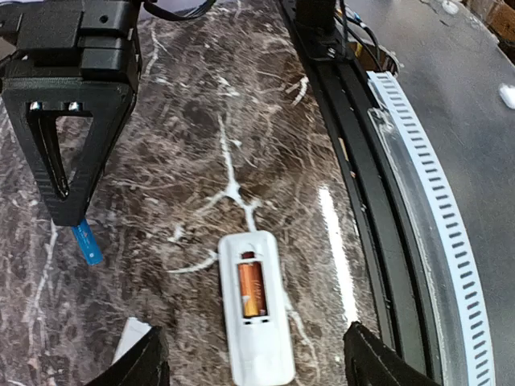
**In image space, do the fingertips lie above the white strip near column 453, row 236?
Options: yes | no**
no

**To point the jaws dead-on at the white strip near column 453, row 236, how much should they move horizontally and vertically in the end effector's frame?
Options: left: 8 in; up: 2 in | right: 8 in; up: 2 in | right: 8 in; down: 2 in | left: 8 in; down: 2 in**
right: 8 in; down: 2 in

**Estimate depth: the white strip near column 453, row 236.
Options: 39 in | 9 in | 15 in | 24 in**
9 in

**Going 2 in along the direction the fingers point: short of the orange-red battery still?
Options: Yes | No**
Yes

